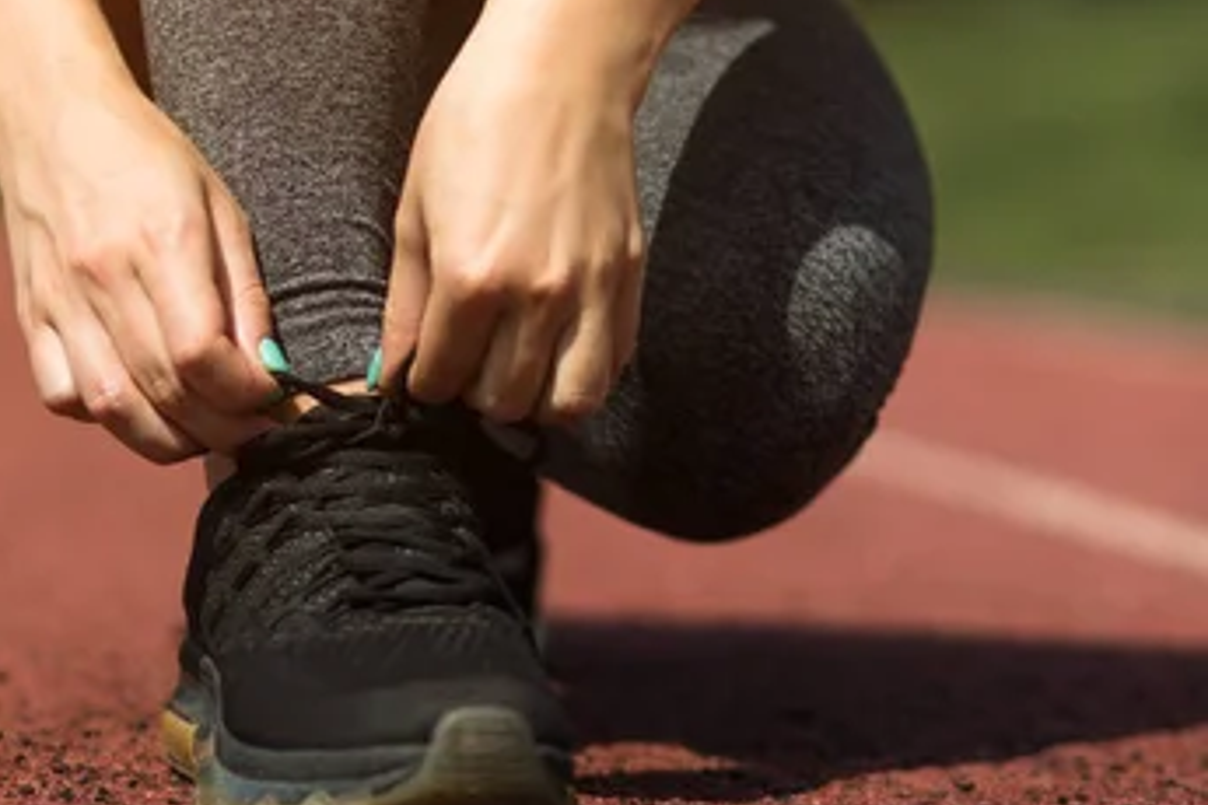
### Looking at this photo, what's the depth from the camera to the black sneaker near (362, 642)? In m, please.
Maybe 1.47 m.

